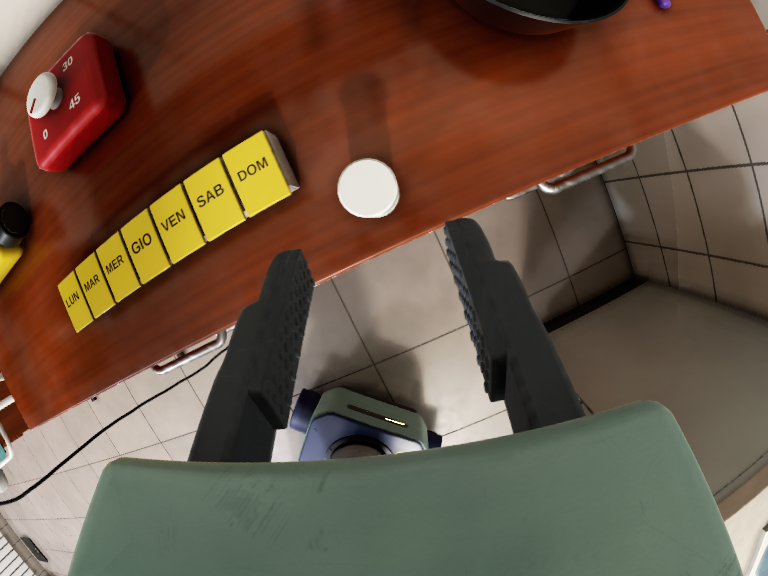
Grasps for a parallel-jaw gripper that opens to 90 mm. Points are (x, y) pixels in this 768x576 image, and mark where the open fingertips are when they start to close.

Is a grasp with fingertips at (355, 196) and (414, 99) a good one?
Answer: No

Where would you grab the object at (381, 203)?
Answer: [[344, 228], [402, 156]]

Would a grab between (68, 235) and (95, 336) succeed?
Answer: No

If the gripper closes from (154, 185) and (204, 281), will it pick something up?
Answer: Yes

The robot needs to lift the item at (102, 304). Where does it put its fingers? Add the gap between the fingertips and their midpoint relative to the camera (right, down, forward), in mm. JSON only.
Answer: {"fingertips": [[143, 201], [179, 286]], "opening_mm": 64, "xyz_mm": [-150, -30, 219]}

